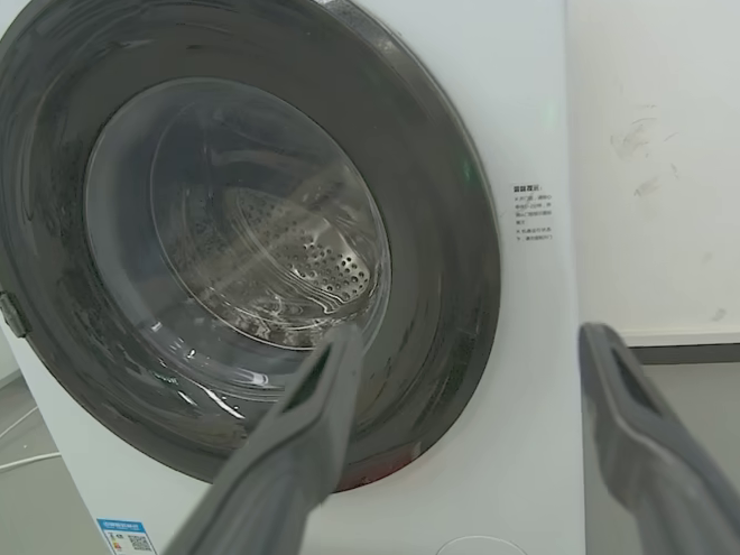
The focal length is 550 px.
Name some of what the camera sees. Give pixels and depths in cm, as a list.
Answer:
- door (37, 133): 52.0 cm

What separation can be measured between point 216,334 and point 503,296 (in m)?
0.330

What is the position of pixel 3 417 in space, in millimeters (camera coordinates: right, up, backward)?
(-851, -331, -1411)

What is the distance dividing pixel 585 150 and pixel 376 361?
0.643 metres

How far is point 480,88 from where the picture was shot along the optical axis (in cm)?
41.1

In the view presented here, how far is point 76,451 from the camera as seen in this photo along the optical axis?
695mm

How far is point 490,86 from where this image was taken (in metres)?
0.408

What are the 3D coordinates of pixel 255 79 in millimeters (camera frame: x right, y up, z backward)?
(-85, 150, -446)

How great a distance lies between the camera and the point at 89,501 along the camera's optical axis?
73.1cm

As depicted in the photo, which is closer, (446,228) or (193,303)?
(446,228)

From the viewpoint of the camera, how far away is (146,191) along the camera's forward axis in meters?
0.597

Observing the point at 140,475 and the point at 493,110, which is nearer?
the point at 493,110

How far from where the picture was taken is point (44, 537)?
97.3 cm

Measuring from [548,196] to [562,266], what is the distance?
5.9 centimetres

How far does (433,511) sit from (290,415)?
0.546m

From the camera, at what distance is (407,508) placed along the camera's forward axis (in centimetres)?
58.7

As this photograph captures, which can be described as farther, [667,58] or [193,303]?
[667,58]

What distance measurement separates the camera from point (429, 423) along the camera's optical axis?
48.3 cm
